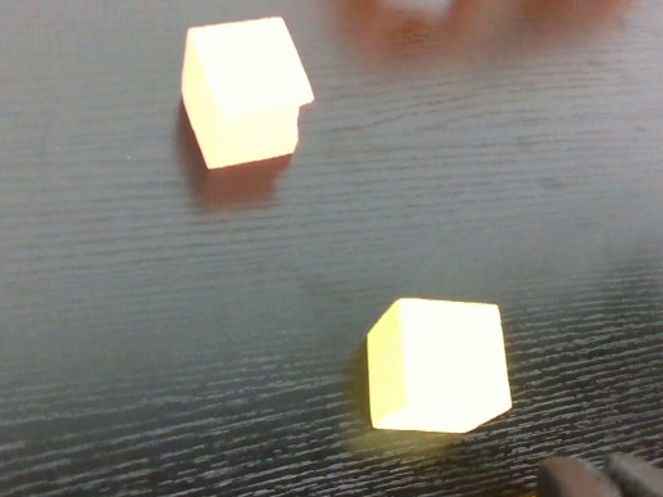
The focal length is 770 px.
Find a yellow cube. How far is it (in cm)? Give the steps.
Position in the image: (436, 358)
Opposite edges: (368, 365), (505, 365)
Apparent size = 505 - 368 = 137 px
Real size ~ 5.0 cm
Depth = focal length * real size / apparent size = 770 * 5.0 / 137 = 28.1 cm
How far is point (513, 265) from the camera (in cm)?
32.3
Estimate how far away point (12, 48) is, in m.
0.315
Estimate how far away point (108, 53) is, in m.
0.323
